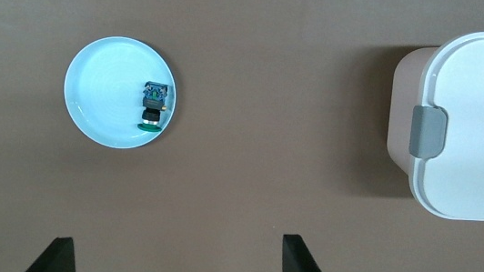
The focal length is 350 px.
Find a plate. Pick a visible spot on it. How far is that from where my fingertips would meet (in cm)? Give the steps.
Where the fingertips would meet: at (180, 242), depth ≈ 16.4 cm
Plate: at (107, 74), depth ≈ 58.4 cm
Ahead = object depth − fingertip depth = 58.4 − 16.4 = 42.0 cm
Right of the fingertips ≈ -14.8 cm
Down from the fingertips ≈ -12.1 cm
Total distance = √(ahead² + right² + down²) = √(42.0² + (-14.8)² + (-12.1)²) = 46.1 cm
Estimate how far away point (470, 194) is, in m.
0.44
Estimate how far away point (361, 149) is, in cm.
58.7
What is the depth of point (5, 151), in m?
0.62
